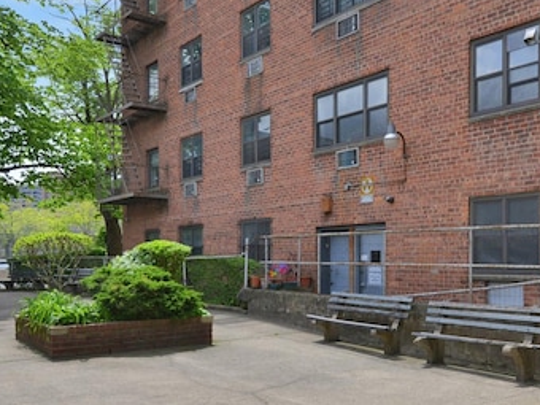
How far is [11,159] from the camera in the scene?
2370cm

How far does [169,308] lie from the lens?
9292 millimetres

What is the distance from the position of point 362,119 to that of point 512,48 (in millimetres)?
4037

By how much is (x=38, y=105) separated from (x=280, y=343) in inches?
623

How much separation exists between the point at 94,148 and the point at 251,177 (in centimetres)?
964

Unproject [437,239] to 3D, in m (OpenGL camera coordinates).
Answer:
(3.50, -0.76, -11.91)

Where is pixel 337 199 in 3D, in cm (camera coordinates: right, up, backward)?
(171, 7, -1460)

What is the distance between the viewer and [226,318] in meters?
13.0

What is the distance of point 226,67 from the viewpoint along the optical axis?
765 inches

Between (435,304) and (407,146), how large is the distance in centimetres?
519

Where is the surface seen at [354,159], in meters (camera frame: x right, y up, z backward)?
(2.08, 1.03, -14.20)

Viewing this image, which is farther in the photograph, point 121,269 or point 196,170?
point 196,170

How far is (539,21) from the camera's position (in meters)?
10.6

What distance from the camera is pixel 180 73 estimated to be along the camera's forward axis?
866 inches

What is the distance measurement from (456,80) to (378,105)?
231 cm

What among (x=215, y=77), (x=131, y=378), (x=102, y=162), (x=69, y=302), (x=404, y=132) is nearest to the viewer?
(x=131, y=378)

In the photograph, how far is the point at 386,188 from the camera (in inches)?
523

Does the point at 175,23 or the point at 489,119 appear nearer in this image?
the point at 489,119

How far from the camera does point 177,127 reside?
861 inches

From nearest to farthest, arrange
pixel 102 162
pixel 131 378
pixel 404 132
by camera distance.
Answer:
pixel 131 378, pixel 404 132, pixel 102 162

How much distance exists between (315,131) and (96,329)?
8.80 m

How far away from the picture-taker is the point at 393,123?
43.4 ft
